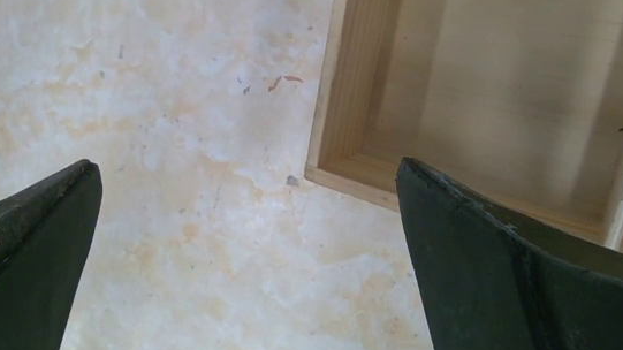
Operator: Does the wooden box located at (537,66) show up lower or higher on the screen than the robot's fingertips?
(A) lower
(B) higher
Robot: B
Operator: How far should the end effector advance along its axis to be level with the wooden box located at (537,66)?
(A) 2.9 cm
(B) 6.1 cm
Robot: B
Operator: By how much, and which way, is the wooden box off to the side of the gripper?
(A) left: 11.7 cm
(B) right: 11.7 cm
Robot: B
